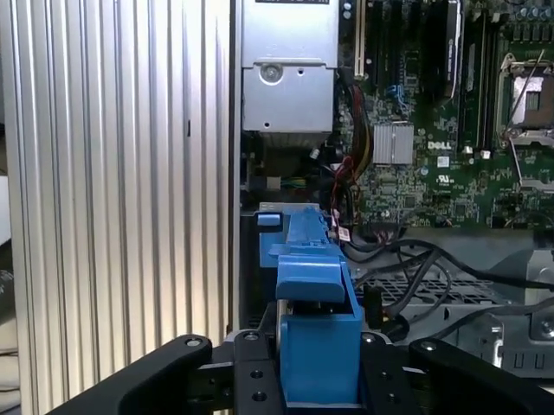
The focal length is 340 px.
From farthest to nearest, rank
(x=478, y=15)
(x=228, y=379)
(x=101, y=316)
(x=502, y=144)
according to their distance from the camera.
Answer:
(x=101, y=316)
(x=502, y=144)
(x=478, y=15)
(x=228, y=379)

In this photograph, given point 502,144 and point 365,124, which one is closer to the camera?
point 365,124

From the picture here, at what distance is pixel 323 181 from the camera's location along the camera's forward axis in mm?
332

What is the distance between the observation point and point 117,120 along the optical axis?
1.300 ft

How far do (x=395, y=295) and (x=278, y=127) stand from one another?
21.2 cm

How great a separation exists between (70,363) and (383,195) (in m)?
0.423

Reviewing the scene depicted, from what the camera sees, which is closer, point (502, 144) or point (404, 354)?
point (404, 354)

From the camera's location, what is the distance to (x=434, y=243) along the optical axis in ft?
1.316

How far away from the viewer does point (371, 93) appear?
1.224 feet

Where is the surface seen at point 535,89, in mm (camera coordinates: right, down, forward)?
(285, -135, 372)

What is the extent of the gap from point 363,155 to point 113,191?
0.284 metres

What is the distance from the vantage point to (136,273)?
406 mm

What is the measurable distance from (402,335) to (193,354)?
0.257 meters

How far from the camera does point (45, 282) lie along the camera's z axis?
16.07 inches

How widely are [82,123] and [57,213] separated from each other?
0.112 m

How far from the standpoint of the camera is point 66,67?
1.283ft

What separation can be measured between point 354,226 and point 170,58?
286 mm

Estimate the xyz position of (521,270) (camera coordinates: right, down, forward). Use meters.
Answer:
(0.228, 0.054, 0.316)

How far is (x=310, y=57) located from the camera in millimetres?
232

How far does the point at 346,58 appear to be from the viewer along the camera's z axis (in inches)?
14.50

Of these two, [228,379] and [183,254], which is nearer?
[228,379]

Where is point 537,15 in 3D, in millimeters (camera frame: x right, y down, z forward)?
(282, -213, 366)

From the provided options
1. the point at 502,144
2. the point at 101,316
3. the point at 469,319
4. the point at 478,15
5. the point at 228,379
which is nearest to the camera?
the point at 228,379
